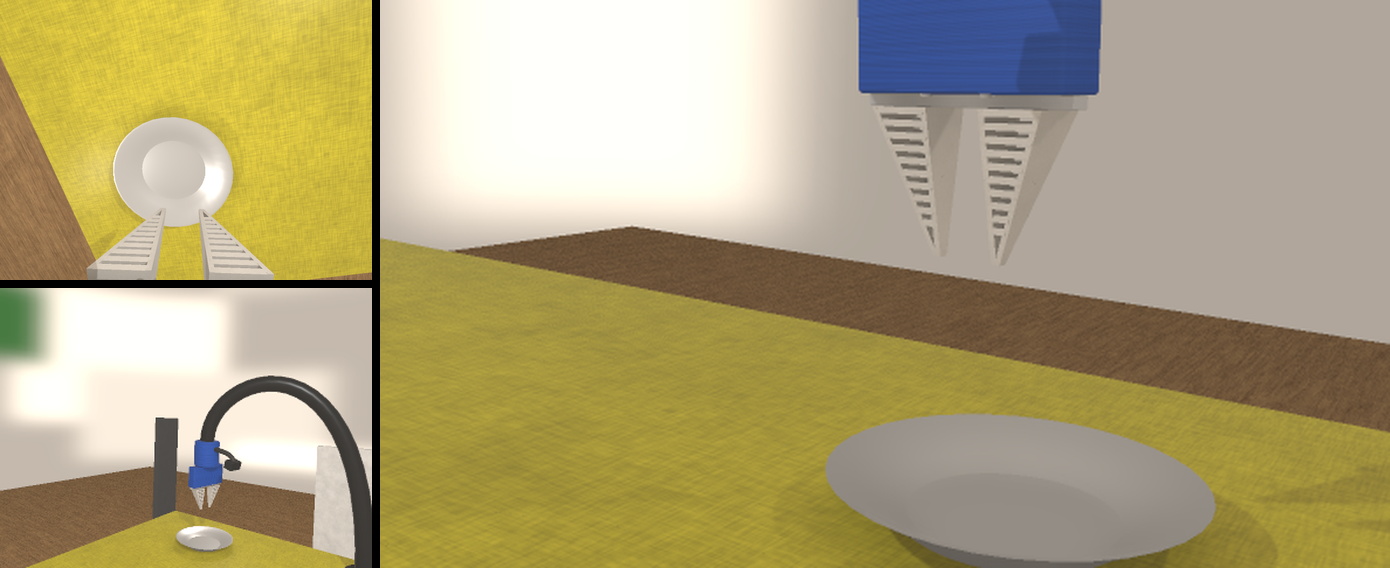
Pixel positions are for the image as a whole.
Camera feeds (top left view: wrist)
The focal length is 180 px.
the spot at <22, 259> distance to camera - 1.464 metres
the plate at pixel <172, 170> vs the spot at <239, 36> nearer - the spot at <239, 36>
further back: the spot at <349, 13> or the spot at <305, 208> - the spot at <305, 208>
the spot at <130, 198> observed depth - 0.279 metres
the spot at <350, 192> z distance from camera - 0.282 metres
